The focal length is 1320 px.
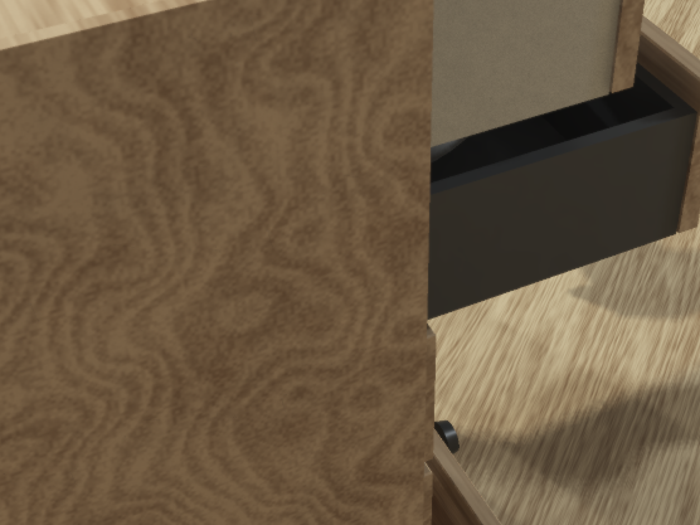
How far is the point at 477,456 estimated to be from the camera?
39.77 inches

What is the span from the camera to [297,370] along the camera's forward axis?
61.6 centimetres

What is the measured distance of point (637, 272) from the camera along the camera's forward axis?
1167 millimetres

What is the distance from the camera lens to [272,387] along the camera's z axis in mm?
615

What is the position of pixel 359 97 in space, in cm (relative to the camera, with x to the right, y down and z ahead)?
(0.4, -6.7, 53.5)

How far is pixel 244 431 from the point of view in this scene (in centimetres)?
62.5

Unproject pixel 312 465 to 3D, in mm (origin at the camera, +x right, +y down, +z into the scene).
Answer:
(-18, 101, 662)

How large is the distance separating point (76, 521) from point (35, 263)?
15.3 cm

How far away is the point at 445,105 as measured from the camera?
0.58m

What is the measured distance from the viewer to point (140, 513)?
0.63m

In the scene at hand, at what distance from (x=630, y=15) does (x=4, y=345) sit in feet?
1.00

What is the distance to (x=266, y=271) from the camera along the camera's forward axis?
570 millimetres

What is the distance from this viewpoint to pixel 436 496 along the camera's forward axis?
87.3cm

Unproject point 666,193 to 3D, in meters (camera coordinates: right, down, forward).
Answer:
(0.163, -0.036, 0.678)
